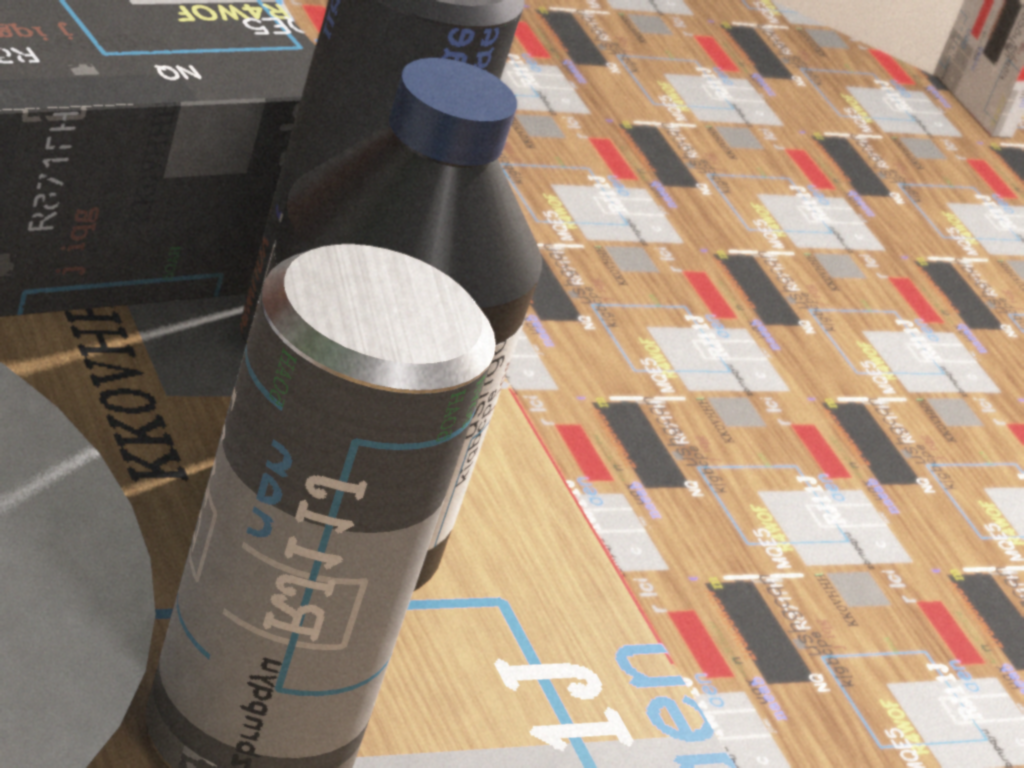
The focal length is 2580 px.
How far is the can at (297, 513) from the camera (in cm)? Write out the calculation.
Actual span ≈ 5.2 cm
Edges: (207, 488), (427, 549)
Span in the image = √((427 - 207)² + (549 - 488)²) = 228 px
Depth = focal length · actual span / span in the image = 2580 · 5.2 / 228 = 58.8 cm
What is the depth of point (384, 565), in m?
0.580
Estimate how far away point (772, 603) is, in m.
2.245
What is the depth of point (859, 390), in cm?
258.2
